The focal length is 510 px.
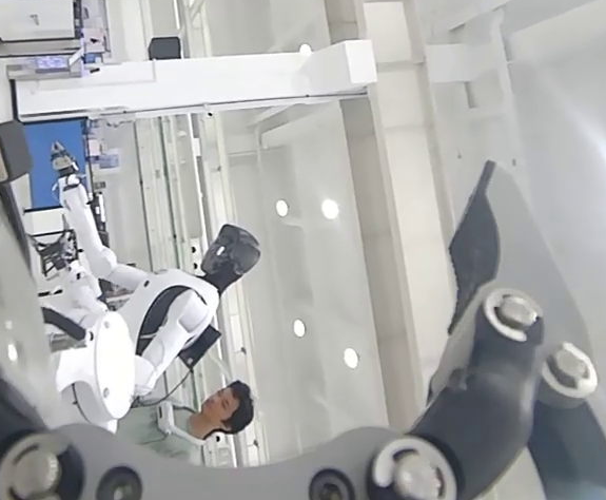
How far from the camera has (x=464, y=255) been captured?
111mm

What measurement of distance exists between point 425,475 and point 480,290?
0.035 meters

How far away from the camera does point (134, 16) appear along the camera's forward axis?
19.584ft

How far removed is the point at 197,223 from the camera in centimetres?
766.3

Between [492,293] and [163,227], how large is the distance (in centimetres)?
775.4

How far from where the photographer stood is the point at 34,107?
17.674 ft

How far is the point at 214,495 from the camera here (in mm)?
67

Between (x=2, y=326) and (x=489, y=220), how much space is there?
0.307 ft

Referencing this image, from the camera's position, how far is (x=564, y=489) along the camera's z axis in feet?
0.276

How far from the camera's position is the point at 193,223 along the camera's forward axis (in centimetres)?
764.3

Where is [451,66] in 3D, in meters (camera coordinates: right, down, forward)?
(1.608, -1.950, 5.398)

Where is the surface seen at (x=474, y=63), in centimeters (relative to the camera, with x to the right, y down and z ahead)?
(181.5, -194.2, 530.0)

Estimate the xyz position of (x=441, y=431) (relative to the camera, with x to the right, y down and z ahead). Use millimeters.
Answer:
(18, 24, 77)

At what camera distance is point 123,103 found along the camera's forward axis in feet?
18.519

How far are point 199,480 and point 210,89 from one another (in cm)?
620.0

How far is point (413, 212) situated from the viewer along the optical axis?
602.1cm
